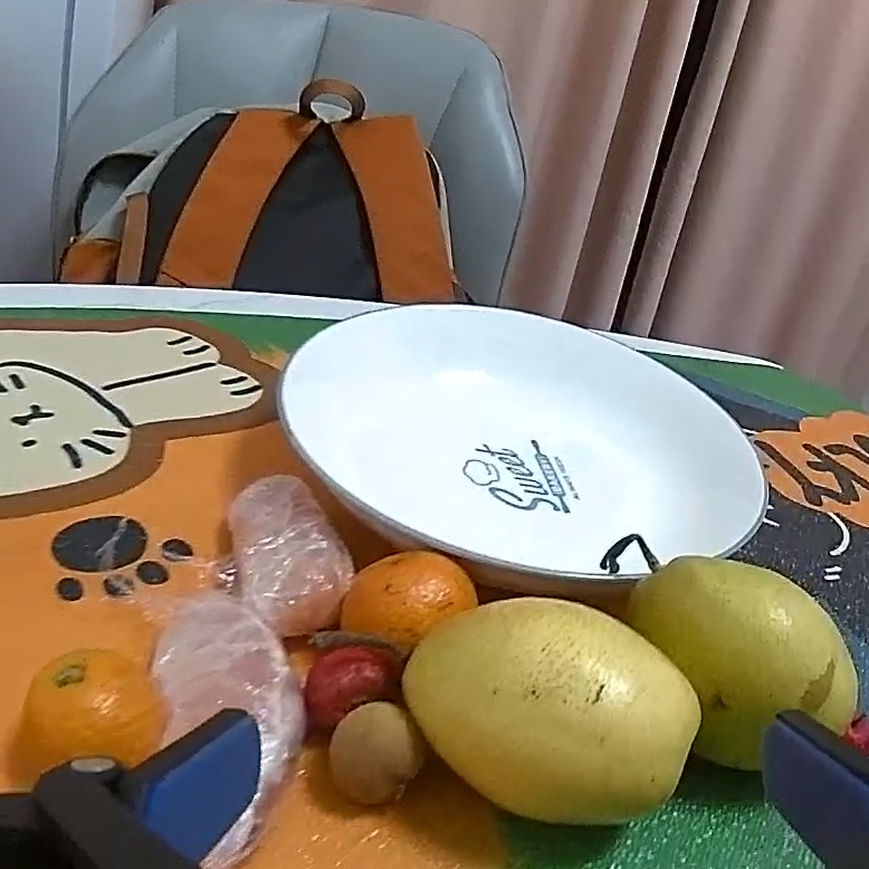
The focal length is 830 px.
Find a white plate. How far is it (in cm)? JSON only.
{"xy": [513, 445], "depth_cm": 38.2}
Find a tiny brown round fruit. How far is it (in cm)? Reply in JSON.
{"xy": [376, 746], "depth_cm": 21.5}
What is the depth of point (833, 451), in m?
0.476
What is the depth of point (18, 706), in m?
0.215
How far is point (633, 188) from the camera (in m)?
1.526
